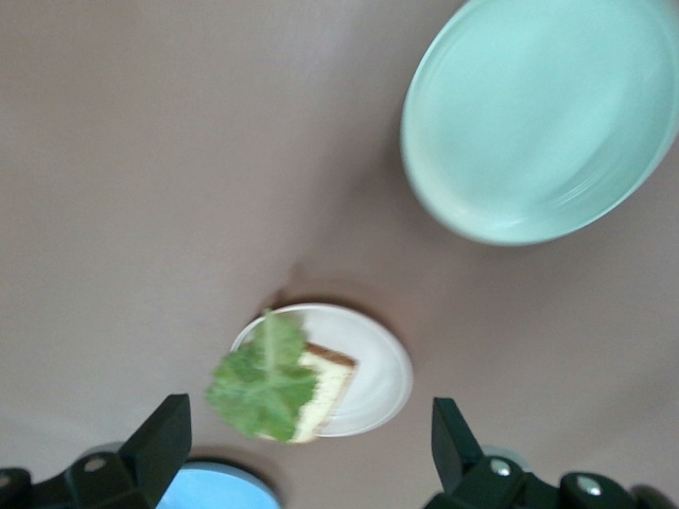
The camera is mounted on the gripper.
How far back from the lens is the point at 230,251? Use inches. Digits only. 16.2
Depth-wise, which is further back, the point at 298,401 or the point at 186,93? point at 298,401
Which is nearer in depth, the point at 541,415 or the point at 265,87? point at 265,87
The point at 482,262 — depth? Use inches. Digits only. 15.5
Is the separation between the point at 118,386 and the camera under 10in? Answer yes or no. No.
